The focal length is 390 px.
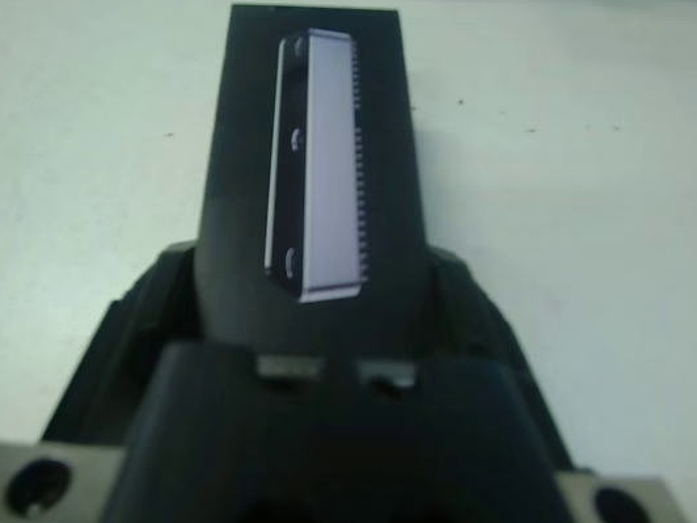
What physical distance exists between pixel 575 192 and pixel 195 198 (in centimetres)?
14.7

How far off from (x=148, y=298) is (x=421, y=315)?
0.198 feet

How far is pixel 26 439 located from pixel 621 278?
20.6 cm

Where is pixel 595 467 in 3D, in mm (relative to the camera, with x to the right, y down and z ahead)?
(73, 61, 119)

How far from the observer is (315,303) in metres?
0.087

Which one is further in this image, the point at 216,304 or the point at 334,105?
the point at 334,105

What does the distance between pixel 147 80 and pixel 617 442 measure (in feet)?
0.737

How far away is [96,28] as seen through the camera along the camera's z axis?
181 millimetres

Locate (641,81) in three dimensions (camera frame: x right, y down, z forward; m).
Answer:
(0.128, -0.079, 0.185)

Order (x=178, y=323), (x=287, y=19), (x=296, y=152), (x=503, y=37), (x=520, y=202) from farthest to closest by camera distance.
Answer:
(x=503, y=37)
(x=520, y=202)
(x=287, y=19)
(x=296, y=152)
(x=178, y=323)

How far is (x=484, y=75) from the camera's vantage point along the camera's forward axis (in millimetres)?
182

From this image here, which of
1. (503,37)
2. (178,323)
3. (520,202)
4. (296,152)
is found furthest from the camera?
(503,37)

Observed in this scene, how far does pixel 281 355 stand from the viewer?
81 mm

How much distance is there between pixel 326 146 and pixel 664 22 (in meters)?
0.204

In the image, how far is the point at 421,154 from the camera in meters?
0.163

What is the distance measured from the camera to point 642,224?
0.156 m

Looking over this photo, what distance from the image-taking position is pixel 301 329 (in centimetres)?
8.4

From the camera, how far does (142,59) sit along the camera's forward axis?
6.87 inches

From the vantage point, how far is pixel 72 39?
17.7cm

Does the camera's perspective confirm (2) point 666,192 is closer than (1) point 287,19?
No

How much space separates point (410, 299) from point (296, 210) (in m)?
0.035

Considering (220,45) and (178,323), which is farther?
(220,45)

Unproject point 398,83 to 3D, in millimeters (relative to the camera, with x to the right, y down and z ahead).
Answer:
(14, -52, 118)
